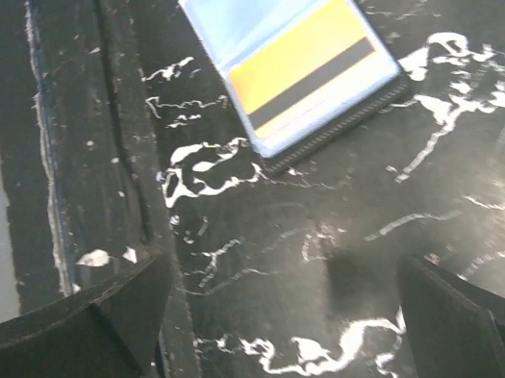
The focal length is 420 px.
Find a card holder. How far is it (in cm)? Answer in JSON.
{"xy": [309, 69], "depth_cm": 25.2}
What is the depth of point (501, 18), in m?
0.230
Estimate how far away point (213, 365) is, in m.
0.274
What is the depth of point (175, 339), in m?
0.285
